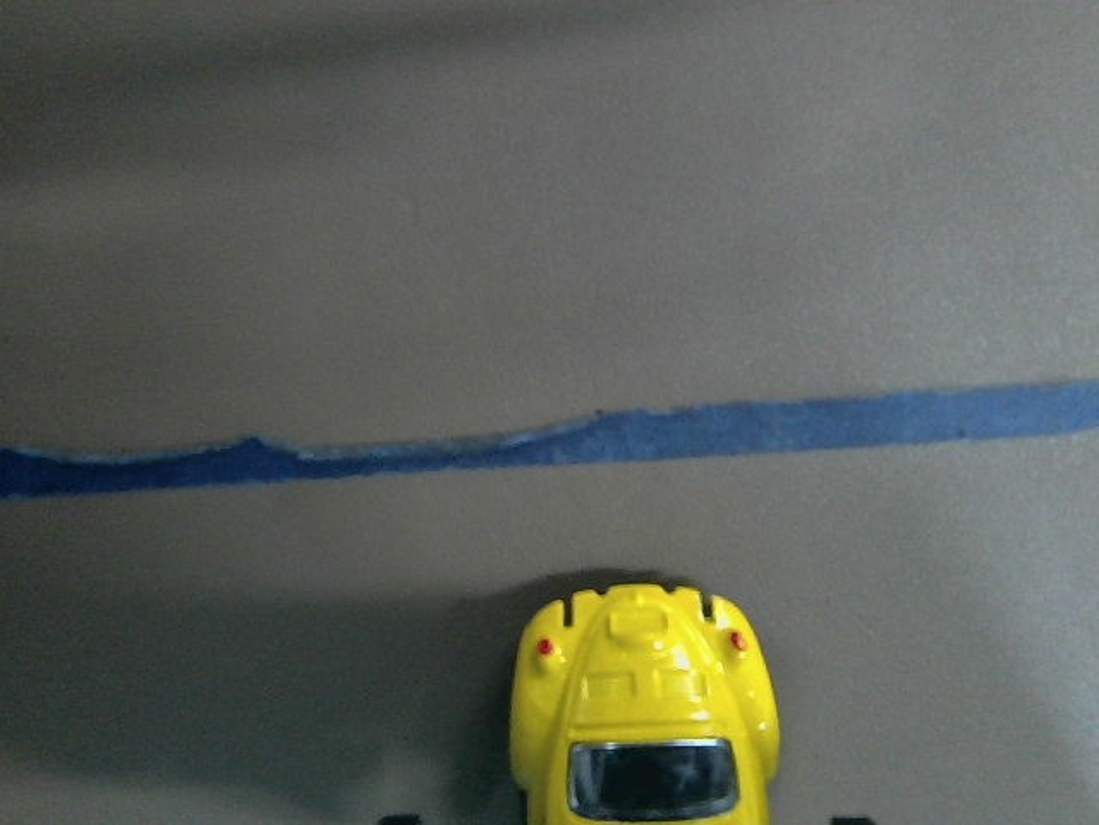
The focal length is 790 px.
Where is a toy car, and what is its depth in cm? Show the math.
Position in the image: (646, 714)
Endpoints: (512, 704), (775, 704)
Apparent size = 775 - 512 = 263 px
Actual size ≈ 4.4 cm
Depth = focal length · actual size / apparent size = 790 · 4.4 / 263 = 13.2 cm
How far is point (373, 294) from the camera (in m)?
0.14
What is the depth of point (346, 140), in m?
0.14
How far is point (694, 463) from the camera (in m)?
0.15
